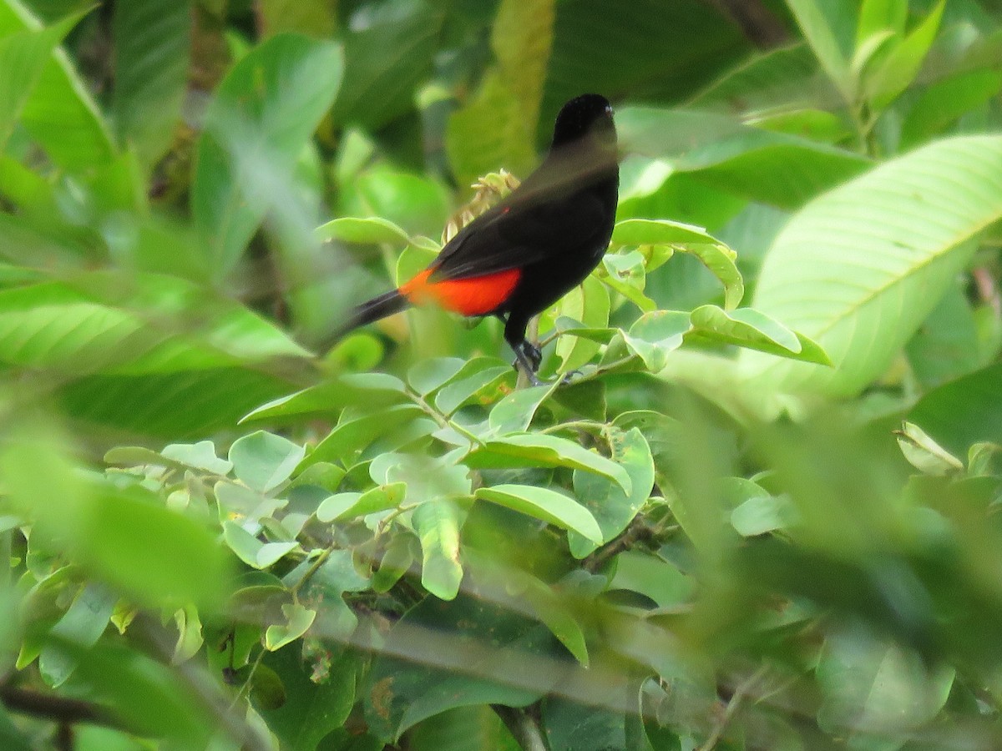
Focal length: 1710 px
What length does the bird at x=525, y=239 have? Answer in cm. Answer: 15.5
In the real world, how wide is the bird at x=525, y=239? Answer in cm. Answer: 5.1
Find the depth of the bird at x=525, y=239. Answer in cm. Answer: 81.3
